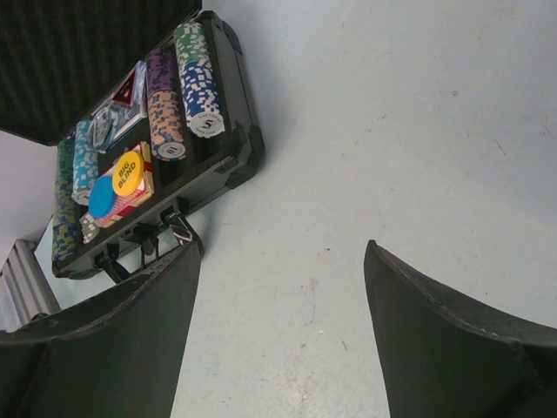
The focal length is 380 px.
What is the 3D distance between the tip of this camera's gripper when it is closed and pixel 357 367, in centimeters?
17.5

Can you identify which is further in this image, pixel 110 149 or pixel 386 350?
pixel 110 149

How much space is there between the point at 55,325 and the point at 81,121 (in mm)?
517

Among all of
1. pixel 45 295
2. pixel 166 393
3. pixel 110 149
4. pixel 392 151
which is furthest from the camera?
pixel 45 295

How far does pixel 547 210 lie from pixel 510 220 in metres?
0.022

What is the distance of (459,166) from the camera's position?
0.272 metres

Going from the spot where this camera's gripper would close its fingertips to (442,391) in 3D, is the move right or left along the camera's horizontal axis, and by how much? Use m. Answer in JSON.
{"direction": "right", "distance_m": 0.034}

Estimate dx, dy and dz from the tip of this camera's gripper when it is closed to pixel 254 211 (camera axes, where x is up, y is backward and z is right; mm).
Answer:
(15, -230, -25)

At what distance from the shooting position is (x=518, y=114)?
0.257 metres

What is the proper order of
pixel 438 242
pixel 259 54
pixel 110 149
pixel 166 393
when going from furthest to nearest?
pixel 110 149, pixel 259 54, pixel 438 242, pixel 166 393

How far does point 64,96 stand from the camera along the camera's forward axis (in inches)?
20.80

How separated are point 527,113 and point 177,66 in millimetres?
355

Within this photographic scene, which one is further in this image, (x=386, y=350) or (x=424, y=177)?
(x=424, y=177)

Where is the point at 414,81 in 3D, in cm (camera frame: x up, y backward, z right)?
(10.6, -31.0, 11.4)

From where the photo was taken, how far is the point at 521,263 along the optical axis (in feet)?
0.768

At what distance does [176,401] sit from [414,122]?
1.141 feet

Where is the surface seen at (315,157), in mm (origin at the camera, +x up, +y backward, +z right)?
(48, -350, 35)

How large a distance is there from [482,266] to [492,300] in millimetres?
22

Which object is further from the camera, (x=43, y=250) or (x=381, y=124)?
(x=43, y=250)

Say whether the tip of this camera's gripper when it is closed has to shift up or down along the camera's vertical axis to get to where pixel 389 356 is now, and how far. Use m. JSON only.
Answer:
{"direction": "down", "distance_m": 0.029}

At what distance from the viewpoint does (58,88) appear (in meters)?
0.516

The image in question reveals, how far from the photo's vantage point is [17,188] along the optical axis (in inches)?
26.61

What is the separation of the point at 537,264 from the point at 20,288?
740mm

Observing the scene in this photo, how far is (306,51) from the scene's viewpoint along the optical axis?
392mm

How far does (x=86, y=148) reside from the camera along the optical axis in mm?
491

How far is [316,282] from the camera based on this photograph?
0.318 metres

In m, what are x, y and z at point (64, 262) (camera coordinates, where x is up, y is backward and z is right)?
(-0.066, -0.466, -0.264)
